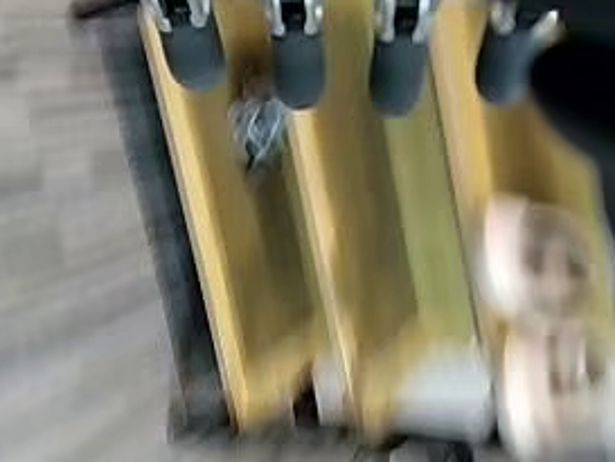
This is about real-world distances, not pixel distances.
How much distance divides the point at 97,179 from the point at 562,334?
57.0 centimetres

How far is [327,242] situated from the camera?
78.0 cm

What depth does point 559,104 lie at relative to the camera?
7.2 cm

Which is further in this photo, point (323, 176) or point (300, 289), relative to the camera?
point (300, 289)

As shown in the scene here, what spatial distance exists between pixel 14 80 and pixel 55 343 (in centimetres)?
29.0

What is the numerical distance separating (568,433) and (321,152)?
40.1 cm

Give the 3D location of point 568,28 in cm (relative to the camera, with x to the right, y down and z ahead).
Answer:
(2.7, -2.1, 6.8)

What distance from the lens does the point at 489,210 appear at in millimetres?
704

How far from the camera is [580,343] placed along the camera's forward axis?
753mm

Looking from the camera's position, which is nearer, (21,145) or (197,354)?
(21,145)

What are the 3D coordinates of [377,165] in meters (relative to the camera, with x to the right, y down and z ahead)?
(0.086, -0.080, 0.858)

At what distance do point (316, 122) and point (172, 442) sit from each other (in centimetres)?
45.9

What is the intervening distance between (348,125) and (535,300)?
11.45 inches

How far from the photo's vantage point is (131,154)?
92.1 centimetres

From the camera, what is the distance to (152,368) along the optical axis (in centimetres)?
92.1

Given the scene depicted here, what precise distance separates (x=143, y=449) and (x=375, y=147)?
1.519 ft

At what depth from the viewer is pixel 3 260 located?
2.562 ft

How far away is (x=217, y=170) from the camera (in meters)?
0.90

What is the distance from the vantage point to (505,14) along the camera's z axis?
12.7cm

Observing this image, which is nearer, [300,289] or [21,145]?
[21,145]

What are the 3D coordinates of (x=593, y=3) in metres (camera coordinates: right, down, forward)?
(0.026, -0.020, 0.060)
